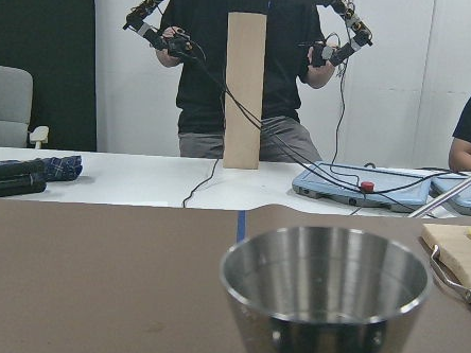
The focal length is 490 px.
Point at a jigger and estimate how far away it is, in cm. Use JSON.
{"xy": [327, 300], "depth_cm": 13.5}
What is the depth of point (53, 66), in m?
2.28
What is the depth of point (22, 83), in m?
2.23
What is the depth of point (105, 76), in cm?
244.7
